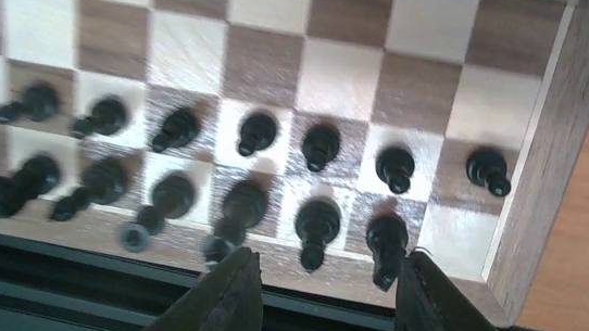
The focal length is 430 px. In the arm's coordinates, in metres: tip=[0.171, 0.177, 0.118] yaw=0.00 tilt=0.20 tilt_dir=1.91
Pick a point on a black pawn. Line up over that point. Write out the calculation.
Black pawn: at (395, 162)
Where the gripper would land: (348, 154)
Offset right in the image ~ 0.019 m
Offset up in the image ~ 0.000 m
Image right, in the arm's axes = (cos(yaw), sin(yaw)) = (cos(0.00), sin(0.00)) = (1.000, 0.000)
Image up, in the arm's axes = (-sin(yaw), cos(yaw)) = (0.000, 1.000)
Move = offset right * image right + offset up * image up = 0.019 * (1.000, 0.000) + 0.000 * (0.000, 1.000) = (0.019, 0.000) m
Target = tip + move = (0.171, 0.177) + (0.019, 0.000) = (0.190, 0.177) m
Length of the move = sqrt(0.019**2 + 0.000**2) = 0.019 m
Lined up to begin with (within 0.02 m)? 0.019 < 0.02, so yes
